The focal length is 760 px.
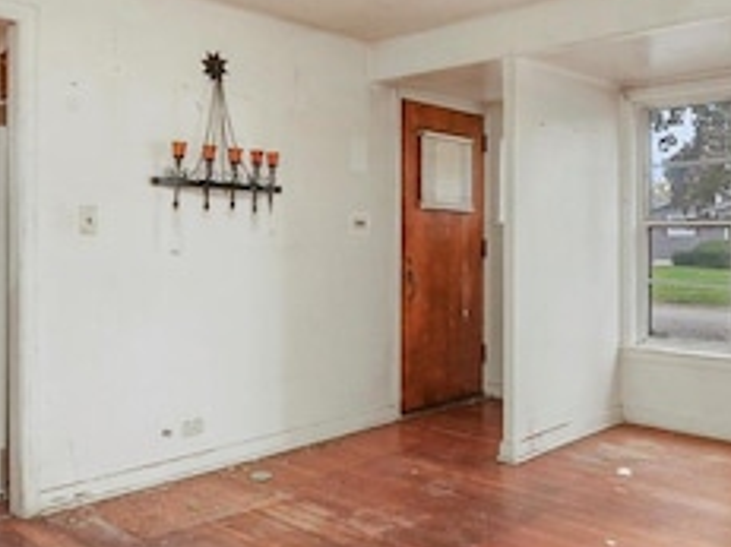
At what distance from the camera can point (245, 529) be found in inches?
132

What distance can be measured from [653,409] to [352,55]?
3.04 m

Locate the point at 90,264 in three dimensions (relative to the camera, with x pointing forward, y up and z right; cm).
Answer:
(363, 6, -133)

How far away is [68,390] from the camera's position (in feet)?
11.7

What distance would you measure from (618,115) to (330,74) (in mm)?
1998

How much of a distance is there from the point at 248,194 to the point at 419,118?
5.26ft

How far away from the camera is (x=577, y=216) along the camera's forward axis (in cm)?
477

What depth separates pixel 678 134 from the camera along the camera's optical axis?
5.09 metres

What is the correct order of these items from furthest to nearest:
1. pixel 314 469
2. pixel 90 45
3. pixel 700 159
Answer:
pixel 700 159
pixel 314 469
pixel 90 45

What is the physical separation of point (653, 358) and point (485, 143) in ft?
6.66

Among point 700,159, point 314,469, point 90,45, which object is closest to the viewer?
point 90,45

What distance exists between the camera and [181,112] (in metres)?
3.97

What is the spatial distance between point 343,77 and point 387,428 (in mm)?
2301

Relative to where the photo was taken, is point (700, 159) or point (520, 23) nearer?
point (520, 23)

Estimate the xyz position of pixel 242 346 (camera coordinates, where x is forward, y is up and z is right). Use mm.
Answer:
(4326, -399, -712)

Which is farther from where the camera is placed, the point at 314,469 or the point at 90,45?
the point at 314,469

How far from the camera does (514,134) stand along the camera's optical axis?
426 centimetres

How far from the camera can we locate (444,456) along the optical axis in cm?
442

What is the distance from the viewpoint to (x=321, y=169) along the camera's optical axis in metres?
4.70

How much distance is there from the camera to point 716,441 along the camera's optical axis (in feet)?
15.7

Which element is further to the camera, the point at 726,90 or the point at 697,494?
the point at 726,90

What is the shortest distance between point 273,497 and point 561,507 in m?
1.37

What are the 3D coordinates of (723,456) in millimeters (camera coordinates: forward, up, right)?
(4458, -1032, 2033)
